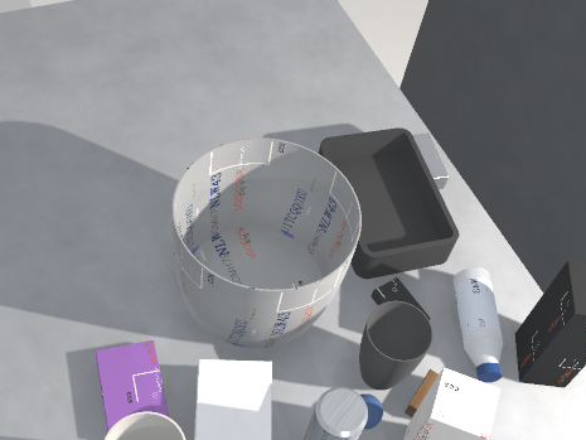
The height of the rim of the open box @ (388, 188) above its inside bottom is 0.044 meters.
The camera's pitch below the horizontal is 53°.
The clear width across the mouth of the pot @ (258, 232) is 0.204 meters.
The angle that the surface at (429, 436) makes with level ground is 90°.
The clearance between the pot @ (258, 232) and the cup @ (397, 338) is 0.048 meters.
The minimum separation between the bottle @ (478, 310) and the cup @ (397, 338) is 0.077 meters.
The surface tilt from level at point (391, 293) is 0°.
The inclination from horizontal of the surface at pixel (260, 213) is 78°.
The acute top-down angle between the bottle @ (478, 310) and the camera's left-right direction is 88°.
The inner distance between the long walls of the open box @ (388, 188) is 0.121 meters.
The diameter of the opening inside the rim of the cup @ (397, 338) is 0.073 meters.
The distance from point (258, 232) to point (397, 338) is 0.234 meters.
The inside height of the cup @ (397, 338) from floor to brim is 0.104 meters.
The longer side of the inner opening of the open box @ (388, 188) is 0.183 meters.
